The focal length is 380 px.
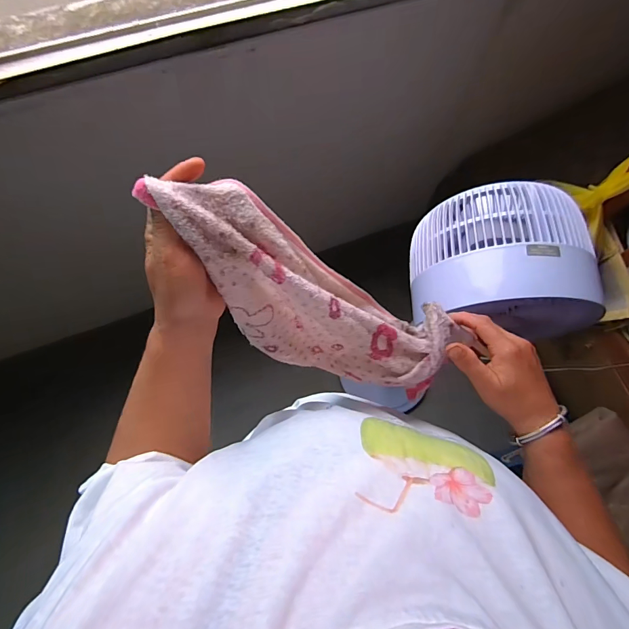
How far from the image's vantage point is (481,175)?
1160 mm

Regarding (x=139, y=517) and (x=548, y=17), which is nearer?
(x=139, y=517)

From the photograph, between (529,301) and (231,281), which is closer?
(231,281)

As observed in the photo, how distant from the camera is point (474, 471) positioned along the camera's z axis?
30.0 centimetres

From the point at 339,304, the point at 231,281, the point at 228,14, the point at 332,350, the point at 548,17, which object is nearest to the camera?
the point at 231,281

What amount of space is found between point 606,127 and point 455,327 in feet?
3.05

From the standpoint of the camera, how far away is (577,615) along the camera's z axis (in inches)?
8.28

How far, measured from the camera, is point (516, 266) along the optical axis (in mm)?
532

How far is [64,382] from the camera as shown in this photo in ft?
5.25

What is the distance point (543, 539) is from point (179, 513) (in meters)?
0.24

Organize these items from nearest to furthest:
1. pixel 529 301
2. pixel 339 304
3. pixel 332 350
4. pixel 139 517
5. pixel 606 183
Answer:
pixel 139 517 → pixel 339 304 → pixel 332 350 → pixel 529 301 → pixel 606 183

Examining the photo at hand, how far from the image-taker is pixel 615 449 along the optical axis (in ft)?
3.21

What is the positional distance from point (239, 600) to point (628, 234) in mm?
1076

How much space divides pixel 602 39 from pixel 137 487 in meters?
1.25

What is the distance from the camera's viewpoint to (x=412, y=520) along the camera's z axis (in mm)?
241

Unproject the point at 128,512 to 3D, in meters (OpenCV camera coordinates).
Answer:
(-0.121, 0.129, 0.246)

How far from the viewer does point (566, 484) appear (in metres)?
0.36

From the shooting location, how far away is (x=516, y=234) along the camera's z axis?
1.620 ft

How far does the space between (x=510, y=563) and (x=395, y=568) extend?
78 mm

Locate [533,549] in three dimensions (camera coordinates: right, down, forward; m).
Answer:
(0.140, 0.151, 0.243)

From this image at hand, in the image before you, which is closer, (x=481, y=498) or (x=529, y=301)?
(x=481, y=498)

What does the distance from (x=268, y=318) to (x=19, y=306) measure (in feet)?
4.87

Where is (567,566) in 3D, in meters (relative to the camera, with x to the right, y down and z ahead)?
(0.163, 0.162, 0.243)
